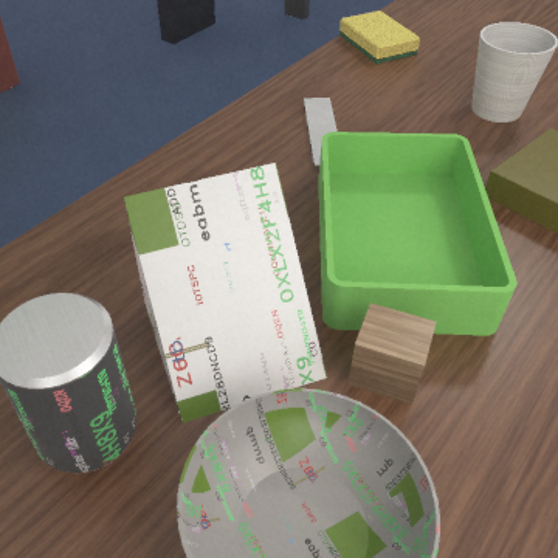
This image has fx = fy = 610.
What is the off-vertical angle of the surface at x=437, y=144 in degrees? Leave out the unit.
2

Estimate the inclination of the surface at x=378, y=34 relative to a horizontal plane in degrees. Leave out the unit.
1

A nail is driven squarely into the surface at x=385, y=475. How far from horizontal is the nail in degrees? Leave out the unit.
43

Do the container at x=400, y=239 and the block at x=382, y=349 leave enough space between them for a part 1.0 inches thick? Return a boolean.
false

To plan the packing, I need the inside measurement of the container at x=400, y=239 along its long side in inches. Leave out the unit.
8.2

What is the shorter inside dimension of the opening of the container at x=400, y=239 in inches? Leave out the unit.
5.3

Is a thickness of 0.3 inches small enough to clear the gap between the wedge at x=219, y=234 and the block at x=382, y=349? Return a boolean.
true

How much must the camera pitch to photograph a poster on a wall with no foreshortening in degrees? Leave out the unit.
46

